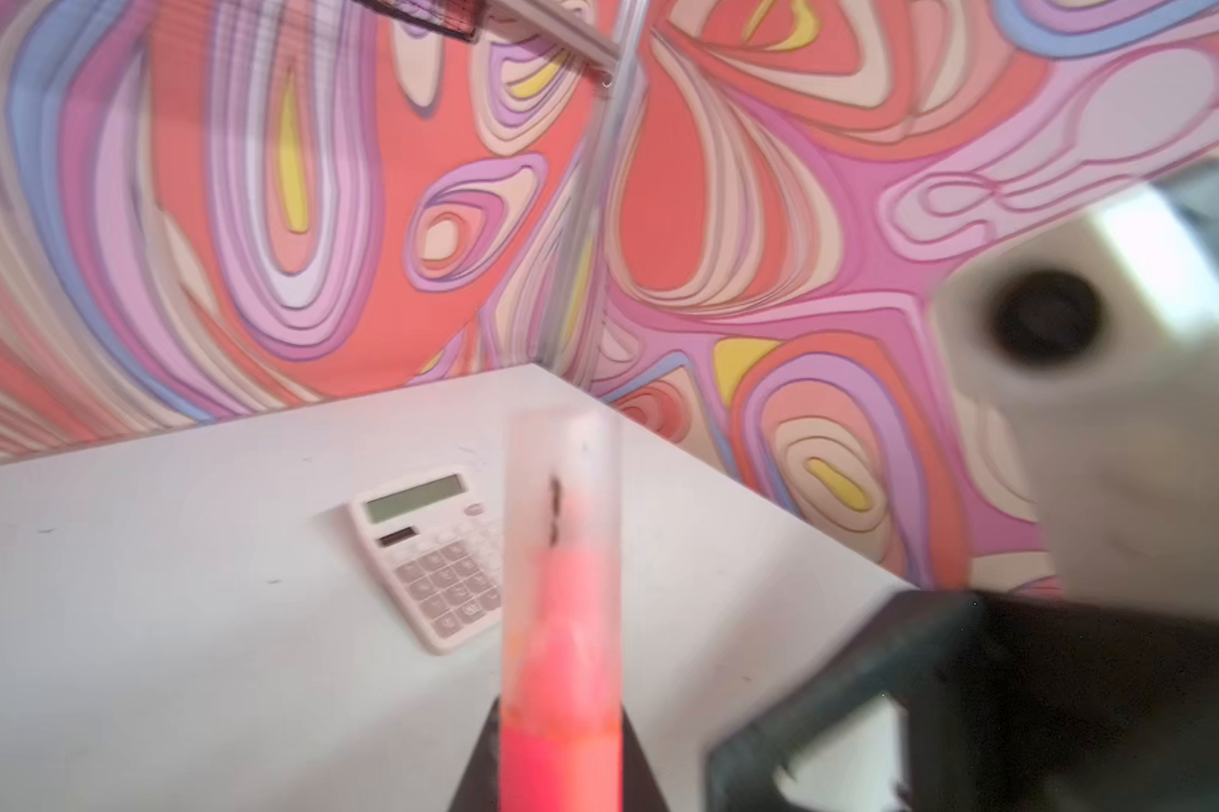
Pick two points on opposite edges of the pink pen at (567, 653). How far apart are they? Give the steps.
Real size ≈ 1.4 cm
Endpoints: (503, 653), (620, 653)
Size in the image = 620 − 503 = 117 px
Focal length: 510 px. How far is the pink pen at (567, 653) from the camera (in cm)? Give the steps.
Depth = focal length × real size ÷ size in the image = 510 × 1.4 ÷ 117 = 6.1 cm
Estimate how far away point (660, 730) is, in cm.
35.8
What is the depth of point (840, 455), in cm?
68.3
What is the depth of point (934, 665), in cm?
11.6
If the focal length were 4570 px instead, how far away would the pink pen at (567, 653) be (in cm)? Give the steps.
Depth = focal length × real size ÷ size in the image = 4570 × 1.4 ÷ 117 = 54.7 cm
